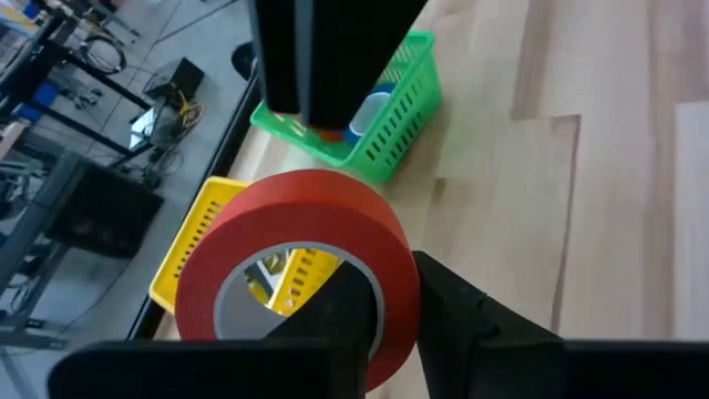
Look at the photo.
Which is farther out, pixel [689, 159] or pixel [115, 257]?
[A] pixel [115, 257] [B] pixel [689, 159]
[A] pixel [115, 257]
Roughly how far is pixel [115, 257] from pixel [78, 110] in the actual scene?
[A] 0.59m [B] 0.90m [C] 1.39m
[C] 1.39m
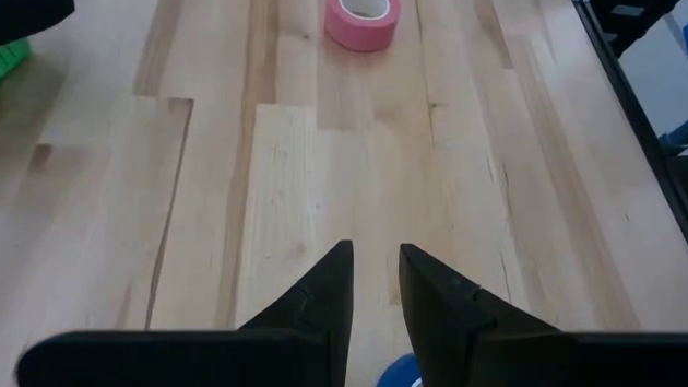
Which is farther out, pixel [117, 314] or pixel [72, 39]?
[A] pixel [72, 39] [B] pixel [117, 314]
[A] pixel [72, 39]
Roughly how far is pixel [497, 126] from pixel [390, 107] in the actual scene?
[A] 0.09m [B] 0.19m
[A] 0.09m
